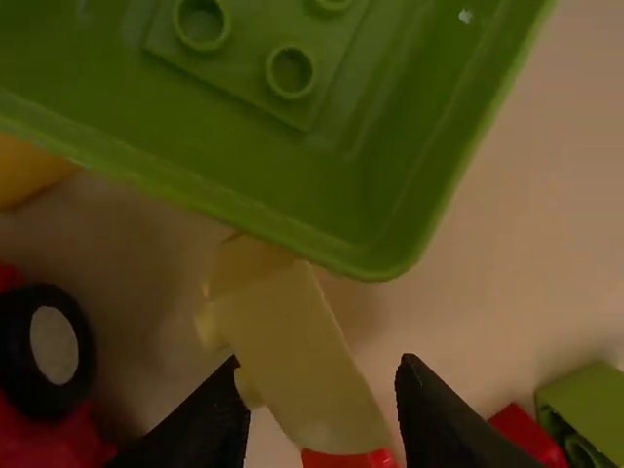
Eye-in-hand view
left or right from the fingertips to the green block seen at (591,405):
right
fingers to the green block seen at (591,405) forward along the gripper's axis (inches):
0.6
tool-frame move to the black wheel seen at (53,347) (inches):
left by 2.2, up by 0.7, back by 0.4
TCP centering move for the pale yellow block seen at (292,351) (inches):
left by 0.2, up by 1.0
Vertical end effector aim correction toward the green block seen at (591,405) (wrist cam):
down
